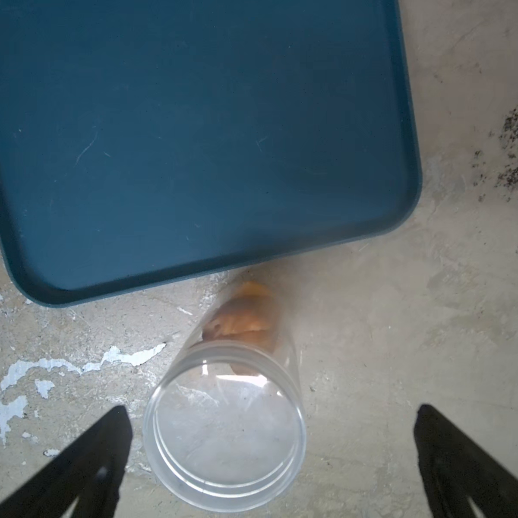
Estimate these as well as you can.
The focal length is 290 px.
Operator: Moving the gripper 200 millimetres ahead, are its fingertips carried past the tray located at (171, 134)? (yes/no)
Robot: yes
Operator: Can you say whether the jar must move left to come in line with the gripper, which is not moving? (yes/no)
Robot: no
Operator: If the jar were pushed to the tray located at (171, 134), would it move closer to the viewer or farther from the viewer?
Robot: farther
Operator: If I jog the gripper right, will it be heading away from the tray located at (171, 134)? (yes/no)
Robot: yes
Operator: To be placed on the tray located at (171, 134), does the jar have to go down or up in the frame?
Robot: up
